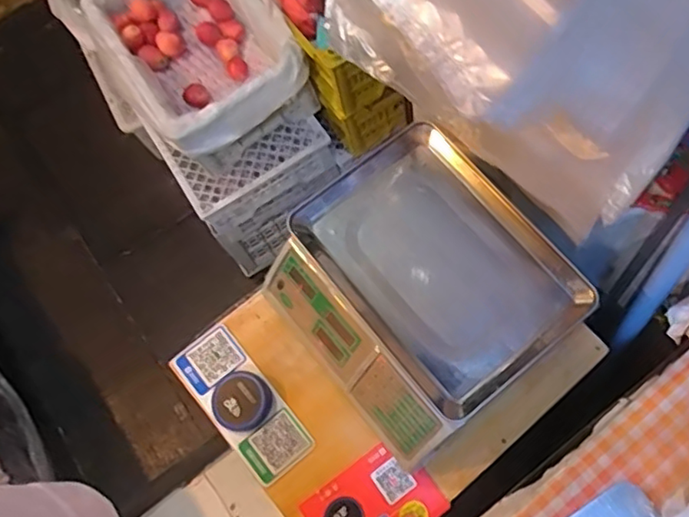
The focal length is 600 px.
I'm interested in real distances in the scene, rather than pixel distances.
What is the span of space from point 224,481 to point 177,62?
967mm

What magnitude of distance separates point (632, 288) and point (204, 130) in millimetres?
760

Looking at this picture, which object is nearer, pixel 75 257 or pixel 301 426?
pixel 301 426

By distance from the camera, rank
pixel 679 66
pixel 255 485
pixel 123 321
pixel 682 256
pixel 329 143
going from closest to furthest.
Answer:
1. pixel 679 66
2. pixel 682 256
3. pixel 329 143
4. pixel 255 485
5. pixel 123 321

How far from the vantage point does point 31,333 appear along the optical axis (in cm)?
174.1

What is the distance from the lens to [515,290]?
71.0 centimetres

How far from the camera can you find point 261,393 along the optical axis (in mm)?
842

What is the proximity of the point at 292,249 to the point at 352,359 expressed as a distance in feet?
0.54

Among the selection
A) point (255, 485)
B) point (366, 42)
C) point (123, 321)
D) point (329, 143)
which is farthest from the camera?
point (123, 321)

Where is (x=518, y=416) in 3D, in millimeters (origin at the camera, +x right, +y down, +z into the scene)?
(233, 211, 770)

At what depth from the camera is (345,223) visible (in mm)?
777

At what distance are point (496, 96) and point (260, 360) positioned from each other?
61.2 centimetres

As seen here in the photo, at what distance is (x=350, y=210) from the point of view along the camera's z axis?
0.78m

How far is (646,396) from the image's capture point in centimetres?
60.3

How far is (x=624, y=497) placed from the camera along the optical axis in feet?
1.84

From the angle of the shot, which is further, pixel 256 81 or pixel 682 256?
pixel 256 81

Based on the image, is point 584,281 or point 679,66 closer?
point 679,66

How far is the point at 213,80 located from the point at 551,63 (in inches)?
41.39

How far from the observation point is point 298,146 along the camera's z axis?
4.222 feet

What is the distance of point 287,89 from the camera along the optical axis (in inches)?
43.22

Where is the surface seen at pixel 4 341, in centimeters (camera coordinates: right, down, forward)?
(-87.9, 22.4, 172.5)

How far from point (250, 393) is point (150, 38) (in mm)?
754

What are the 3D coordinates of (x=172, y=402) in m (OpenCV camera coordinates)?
(-0.404, 0.352, 1.515)
